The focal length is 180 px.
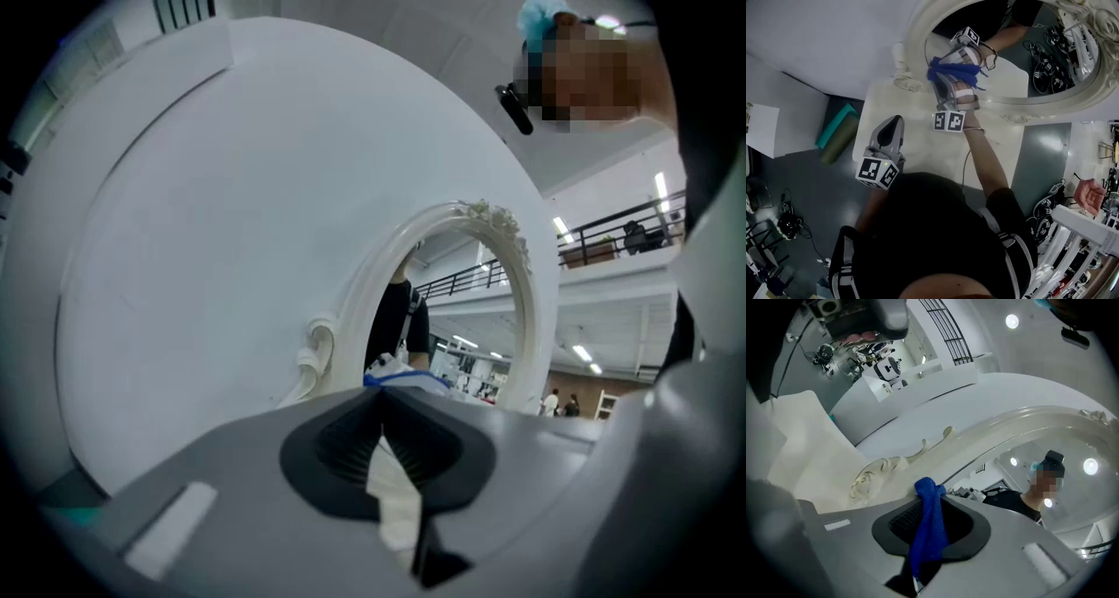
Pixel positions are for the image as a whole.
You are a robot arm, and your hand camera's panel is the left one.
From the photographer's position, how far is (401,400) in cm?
9.0

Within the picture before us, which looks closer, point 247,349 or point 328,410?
point 328,410

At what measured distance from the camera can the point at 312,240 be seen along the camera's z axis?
0.28 meters

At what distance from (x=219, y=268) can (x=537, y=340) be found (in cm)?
75.5

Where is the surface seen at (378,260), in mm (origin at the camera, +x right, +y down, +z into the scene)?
(3, -65, 283)

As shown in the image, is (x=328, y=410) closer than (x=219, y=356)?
Yes

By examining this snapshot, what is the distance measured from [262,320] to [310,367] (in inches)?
4.36

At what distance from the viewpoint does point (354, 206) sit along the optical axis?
0.993 feet

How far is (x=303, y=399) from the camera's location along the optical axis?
23.9 cm

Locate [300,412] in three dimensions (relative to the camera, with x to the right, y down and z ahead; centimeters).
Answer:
(-3.5, 5.2, 7.0)

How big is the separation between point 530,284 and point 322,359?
553 millimetres

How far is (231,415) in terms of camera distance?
223 millimetres

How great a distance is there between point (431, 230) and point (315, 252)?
0.22 m

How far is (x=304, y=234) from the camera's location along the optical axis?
10.97 inches

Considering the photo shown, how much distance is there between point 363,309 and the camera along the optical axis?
0.27 meters

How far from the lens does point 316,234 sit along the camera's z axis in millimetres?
283
